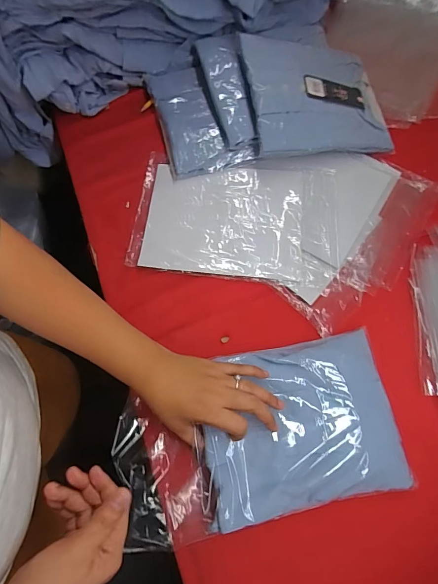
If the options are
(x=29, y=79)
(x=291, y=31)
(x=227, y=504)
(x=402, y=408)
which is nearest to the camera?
(x=227, y=504)

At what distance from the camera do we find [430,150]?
2.091 feet

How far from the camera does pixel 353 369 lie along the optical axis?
0.470 meters

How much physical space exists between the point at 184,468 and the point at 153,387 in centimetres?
12.9

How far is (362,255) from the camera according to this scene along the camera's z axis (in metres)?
0.559

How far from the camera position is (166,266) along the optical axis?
0.546 m

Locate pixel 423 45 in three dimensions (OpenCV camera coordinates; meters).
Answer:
(0.417, -0.501, 0.708)

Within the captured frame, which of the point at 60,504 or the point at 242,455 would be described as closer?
the point at 60,504

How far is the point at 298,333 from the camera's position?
521mm

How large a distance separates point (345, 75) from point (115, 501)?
0.738 metres

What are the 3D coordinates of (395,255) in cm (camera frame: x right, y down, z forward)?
(28.3, -5.9, 55.8)

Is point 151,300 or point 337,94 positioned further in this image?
point 337,94

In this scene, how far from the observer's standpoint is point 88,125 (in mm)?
648

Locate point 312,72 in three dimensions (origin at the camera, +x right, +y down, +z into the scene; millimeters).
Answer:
(161, -376, 595)

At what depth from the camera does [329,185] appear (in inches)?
23.69

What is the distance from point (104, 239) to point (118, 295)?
0.099 meters

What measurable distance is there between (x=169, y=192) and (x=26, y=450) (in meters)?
0.429

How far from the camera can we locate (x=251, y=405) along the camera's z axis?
40.6 cm

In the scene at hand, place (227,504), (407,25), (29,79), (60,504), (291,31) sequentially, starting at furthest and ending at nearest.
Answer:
(407,25) > (291,31) > (29,79) > (227,504) > (60,504)

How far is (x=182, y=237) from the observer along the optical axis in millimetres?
569

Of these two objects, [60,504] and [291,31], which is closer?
[60,504]

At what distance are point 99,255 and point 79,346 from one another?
216 millimetres

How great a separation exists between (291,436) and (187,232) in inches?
13.45
